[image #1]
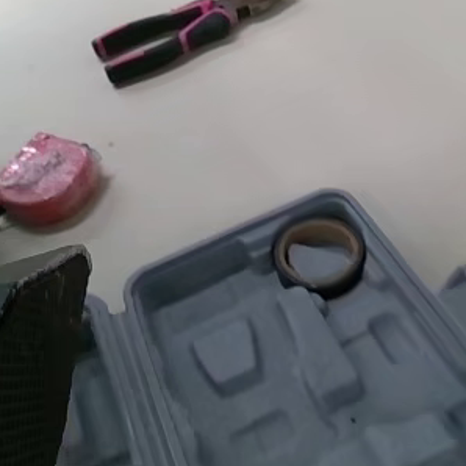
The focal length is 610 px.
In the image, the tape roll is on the right.
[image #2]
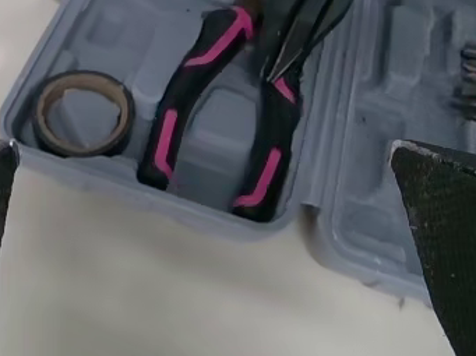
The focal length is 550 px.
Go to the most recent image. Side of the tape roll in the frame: left.
